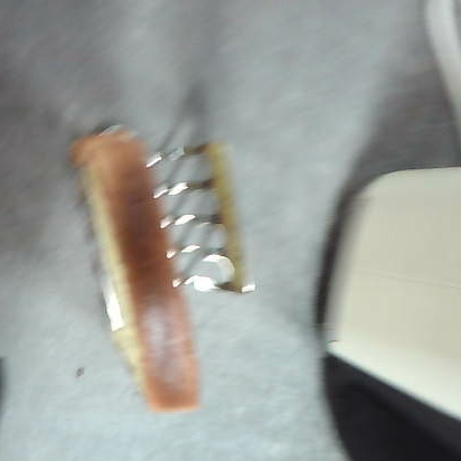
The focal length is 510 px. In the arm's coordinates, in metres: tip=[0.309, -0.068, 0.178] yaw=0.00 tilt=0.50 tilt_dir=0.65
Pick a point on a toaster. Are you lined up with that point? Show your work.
Toaster: pixel (434, 280)
Spot straight below the gripper: (44, 299)
Gap right in the image: about 0.194 m
Gap up in the image: about 0.010 m
Image right, in the arm's axes = (cos(yaw), sin(yaw)) = (cos(0.00), sin(0.00)) = (1.000, 0.000)
Image up, in the arm's axes = (-sin(yaw), cos(yaw)) = (0.000, 1.000)
Move = gap right * image right + gap up * image up = 0.194 * (1.000, 0.000) + 0.010 * (0.000, 1.000) = (0.194, 0.010) m
Target = tip + move = (0.309, -0.068) + (0.194, 0.010) = (0.503, -0.058) m
Length of the move = sqrt(0.194^2 + 0.010^2) = 0.194 m
Lined up (within 0.02 m)? 0.194 >= 0.02, so no
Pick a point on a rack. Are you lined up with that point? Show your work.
Rack: pixel (207, 218)
Spot straight below the gripper: (44, 299)
Gap right in the image: about 0.105 m
Gap up in the image: about 0.047 m
Image right, in the arm's axes = (cos(yaw), sin(yaw)) = (cos(0.00), sin(0.00)) = (1.000, 0.000)
Image up, in the arm's axes = (-sin(yaw), cos(yaw)) = (0.000, 1.000)
Move = gap right * image right + gap up * image up = 0.105 * (1.000, 0.000) + 0.047 * (0.000, 1.000) = (0.105, 0.047) m
Target = tip + move = (0.309, -0.068) + (0.105, 0.047) = (0.414, -0.021) m
Length of the move = sqrt(0.105^2 + 0.047^2) = 0.115 m
Lined up (within 0.02 m)? 0.115 >= 0.02, so no
